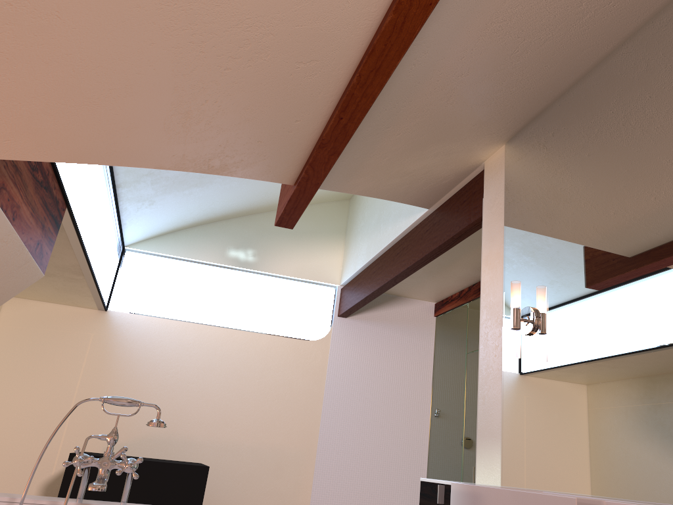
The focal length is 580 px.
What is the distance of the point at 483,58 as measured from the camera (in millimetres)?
2106

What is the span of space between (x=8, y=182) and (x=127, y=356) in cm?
326

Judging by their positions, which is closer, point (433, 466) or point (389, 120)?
point (389, 120)

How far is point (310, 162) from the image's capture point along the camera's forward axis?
2.44 meters

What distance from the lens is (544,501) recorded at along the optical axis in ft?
4.78

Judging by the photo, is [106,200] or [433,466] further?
[433,466]

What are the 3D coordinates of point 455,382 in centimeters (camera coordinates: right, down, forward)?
(107, 96, 524)

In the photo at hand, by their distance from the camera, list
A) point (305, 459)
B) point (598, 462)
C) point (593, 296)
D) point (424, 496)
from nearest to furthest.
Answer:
1. point (598, 462)
2. point (593, 296)
3. point (424, 496)
4. point (305, 459)

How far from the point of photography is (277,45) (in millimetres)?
1649

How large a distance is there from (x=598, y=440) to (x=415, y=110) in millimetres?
1397

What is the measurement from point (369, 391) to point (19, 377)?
9.82 feet

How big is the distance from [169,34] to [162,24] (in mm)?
42

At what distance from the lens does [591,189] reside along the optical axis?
2.24 meters

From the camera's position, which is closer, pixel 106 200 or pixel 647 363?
pixel 647 363

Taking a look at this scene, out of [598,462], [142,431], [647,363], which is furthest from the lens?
[142,431]

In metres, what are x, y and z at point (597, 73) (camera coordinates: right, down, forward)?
(1.07, -0.83, 2.39)

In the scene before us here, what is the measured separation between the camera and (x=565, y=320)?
2221 millimetres

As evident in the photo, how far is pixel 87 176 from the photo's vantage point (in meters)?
3.32

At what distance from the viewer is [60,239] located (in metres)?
3.30

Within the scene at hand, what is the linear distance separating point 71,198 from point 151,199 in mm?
1471

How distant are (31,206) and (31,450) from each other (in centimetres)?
309

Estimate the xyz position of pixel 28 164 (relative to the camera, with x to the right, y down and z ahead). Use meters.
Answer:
(-1.12, -0.40, 2.12)

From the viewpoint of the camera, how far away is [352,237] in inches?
224
